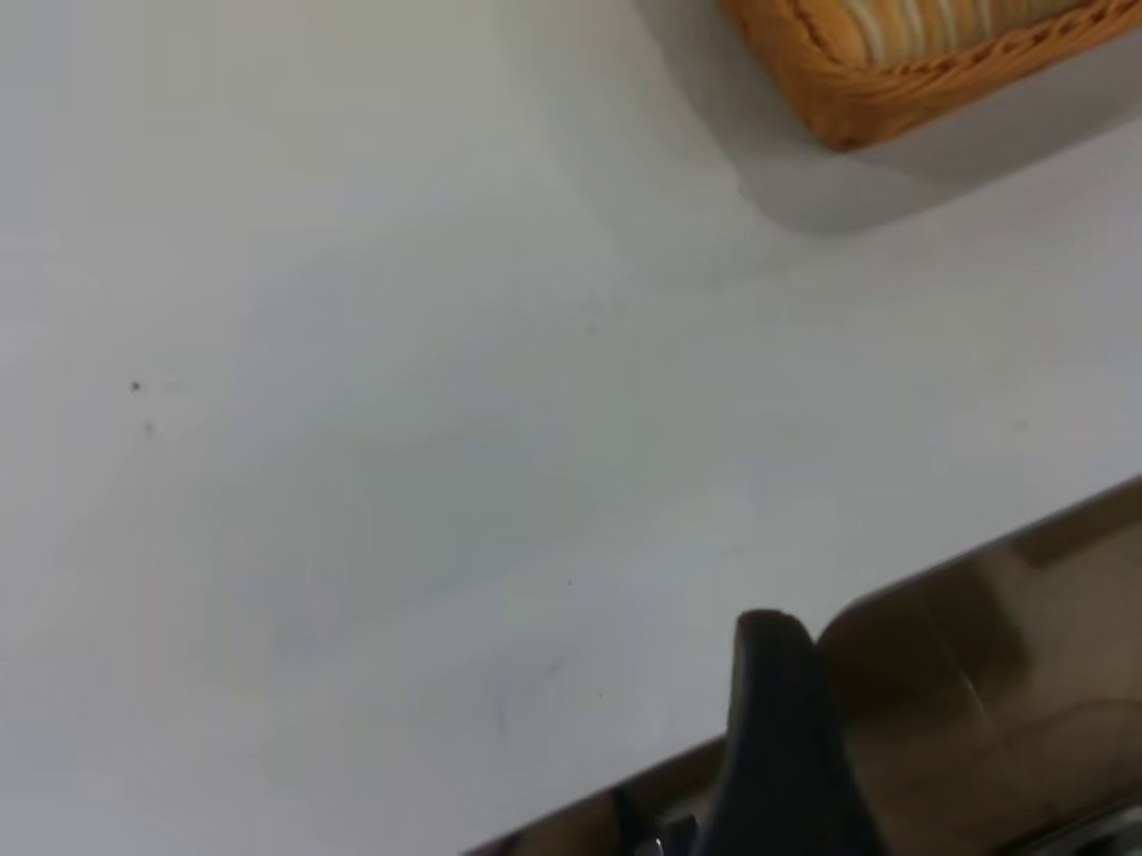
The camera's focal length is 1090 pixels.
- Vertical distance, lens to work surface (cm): 41.4
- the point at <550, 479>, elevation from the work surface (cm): 0.0
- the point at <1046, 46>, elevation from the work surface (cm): 8.9
